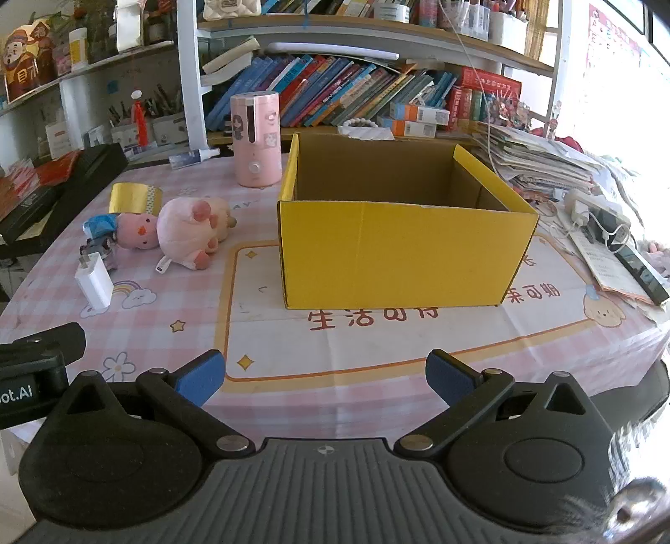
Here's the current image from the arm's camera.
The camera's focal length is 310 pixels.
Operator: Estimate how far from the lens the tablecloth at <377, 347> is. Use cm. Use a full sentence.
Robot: Relative to the camera, the tablecloth at <377, 347> sits at a depth of 27.6 centimeters.
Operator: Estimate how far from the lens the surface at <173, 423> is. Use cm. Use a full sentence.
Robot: Relative to the camera, the surface at <173, 423> sits at a depth of 6.4 centimeters.
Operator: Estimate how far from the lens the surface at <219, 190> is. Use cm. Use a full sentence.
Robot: Relative to the camera, the surface at <219, 190> sits at a depth of 52.0 centimeters.
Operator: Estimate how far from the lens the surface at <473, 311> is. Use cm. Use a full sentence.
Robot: Relative to the camera, the surface at <473, 311> sits at a depth of 31.1 centimeters.
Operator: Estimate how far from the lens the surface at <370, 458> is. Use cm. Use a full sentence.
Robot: Relative to the camera, the surface at <370, 458> sits at a depth of 5.3 centimeters.
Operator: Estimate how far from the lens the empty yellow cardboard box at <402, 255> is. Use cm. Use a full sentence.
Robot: Relative to the camera, the empty yellow cardboard box at <402, 255> sits at a depth of 26.6 centimeters.
